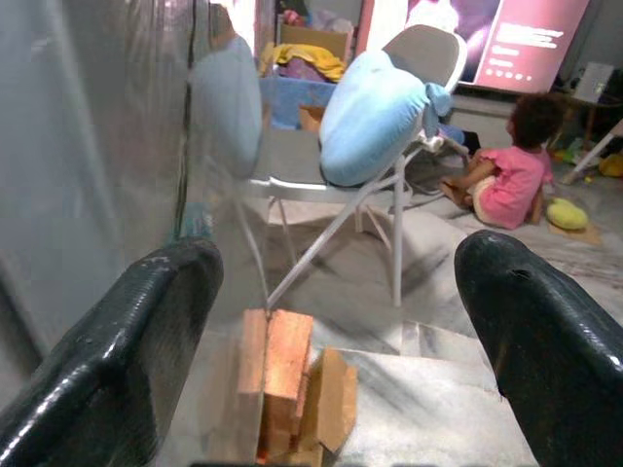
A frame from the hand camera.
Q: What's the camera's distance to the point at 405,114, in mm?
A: Estimated at 812 millimeters.
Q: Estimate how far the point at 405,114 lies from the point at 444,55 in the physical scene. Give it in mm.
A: About 203 millimeters, straight-line.
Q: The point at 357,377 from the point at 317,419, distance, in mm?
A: Approximately 215 millimeters.
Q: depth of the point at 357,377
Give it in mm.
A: Depth: 992 millimeters.
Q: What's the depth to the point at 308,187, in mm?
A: Roughly 919 millimeters from the viewpoint.
